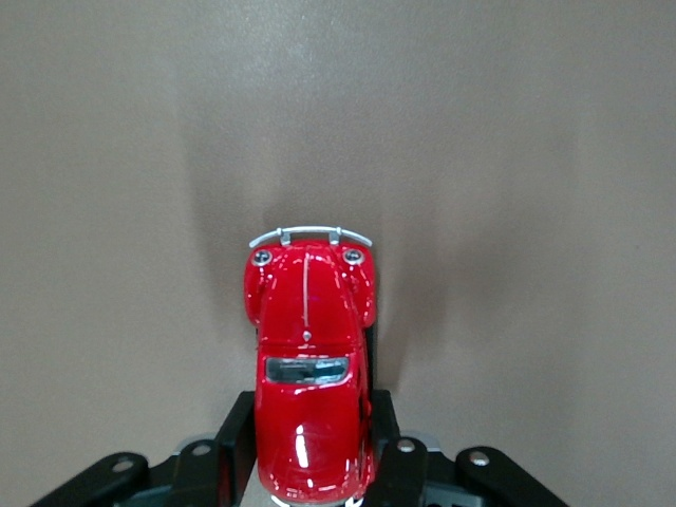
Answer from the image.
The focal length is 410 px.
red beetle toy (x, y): column 308, row 363
